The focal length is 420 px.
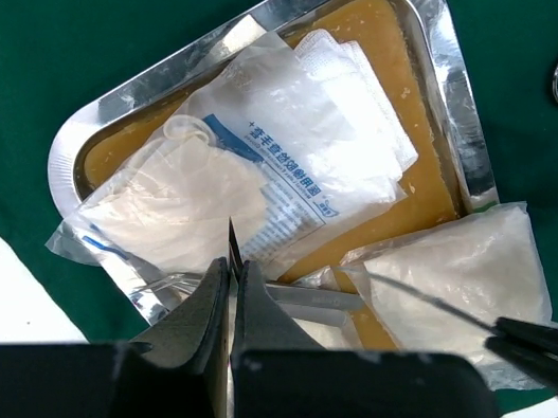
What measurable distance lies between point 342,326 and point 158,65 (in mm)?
171

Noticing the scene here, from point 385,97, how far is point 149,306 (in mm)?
154

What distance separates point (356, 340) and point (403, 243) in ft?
0.230

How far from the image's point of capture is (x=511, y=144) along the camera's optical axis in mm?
220

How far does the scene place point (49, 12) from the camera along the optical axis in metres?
0.160

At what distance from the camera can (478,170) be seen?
20.8 centimetres

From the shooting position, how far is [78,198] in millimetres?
182

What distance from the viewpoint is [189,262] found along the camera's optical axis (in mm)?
199

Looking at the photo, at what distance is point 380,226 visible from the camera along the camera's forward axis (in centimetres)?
22.6

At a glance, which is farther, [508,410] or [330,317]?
[508,410]

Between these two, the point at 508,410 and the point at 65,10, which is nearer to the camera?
the point at 65,10

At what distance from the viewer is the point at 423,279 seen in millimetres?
220

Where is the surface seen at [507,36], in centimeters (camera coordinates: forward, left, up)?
(19.7, -10.4, 7.9)

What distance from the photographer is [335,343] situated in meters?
0.241

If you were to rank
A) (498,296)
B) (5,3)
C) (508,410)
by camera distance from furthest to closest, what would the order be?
(508,410)
(498,296)
(5,3)

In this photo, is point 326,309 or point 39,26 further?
point 326,309

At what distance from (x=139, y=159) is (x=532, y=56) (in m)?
0.186

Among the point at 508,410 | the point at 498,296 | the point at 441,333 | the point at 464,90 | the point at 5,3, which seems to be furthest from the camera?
the point at 508,410

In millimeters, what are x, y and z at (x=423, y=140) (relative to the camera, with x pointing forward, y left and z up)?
(208, -70, 33)

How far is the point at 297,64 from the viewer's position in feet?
0.506

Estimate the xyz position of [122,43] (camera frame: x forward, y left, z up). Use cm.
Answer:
(17.0, 6.5, 6.8)

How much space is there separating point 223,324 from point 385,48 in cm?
14.7

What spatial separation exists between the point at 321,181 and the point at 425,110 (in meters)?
0.061
